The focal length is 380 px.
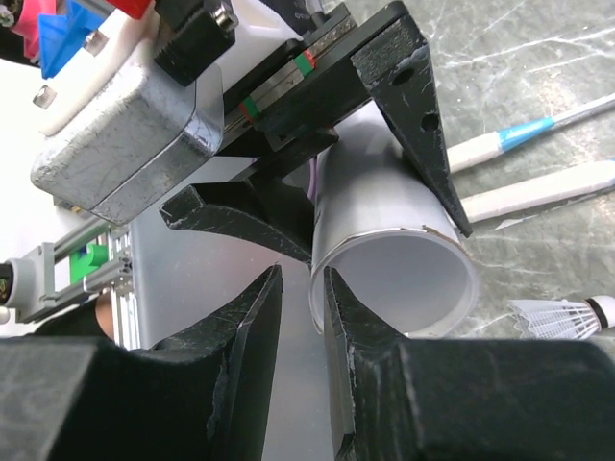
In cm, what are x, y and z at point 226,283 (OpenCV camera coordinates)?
(-13.2, 8.3, 56.6)

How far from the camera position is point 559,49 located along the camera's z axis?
0.37m

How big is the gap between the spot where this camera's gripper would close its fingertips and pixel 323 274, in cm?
0.9

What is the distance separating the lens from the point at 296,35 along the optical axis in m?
0.12

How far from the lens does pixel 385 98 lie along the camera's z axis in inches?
4.99

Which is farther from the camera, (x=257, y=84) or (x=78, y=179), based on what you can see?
(x=257, y=84)

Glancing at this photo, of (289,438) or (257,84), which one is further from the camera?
(289,438)

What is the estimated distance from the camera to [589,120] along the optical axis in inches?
13.65

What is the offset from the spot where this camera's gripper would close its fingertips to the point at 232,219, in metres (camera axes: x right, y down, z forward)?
(-0.030, -0.022, 0.014)

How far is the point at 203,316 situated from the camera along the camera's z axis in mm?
585

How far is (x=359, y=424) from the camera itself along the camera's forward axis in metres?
0.06

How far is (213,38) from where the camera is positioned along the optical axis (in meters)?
0.08

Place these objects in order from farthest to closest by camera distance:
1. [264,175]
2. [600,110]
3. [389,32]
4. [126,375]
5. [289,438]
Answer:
[289,438], [600,110], [264,175], [389,32], [126,375]

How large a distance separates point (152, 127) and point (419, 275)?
11.7 centimetres

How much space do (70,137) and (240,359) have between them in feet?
0.20

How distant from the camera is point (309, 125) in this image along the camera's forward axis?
0.16 m

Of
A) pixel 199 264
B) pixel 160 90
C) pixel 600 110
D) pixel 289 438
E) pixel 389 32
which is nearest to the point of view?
pixel 160 90

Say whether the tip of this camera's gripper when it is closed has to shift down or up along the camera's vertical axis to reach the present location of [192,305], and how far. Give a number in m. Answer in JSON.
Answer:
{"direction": "down", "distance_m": 0.105}

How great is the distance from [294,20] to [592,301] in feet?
1.05

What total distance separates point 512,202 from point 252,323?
13.14 inches

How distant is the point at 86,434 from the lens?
33 mm

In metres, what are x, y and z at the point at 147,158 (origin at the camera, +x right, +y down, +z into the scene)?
(-0.038, -0.016, 0.086)

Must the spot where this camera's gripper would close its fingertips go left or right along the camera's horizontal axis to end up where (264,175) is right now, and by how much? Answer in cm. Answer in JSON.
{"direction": "left", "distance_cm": 2.0}

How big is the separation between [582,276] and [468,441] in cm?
37.9

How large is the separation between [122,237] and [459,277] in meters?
0.74

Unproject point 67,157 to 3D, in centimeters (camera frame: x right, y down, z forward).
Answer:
(-5.4, -1.5, 8.1)

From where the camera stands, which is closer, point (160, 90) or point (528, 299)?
point (160, 90)
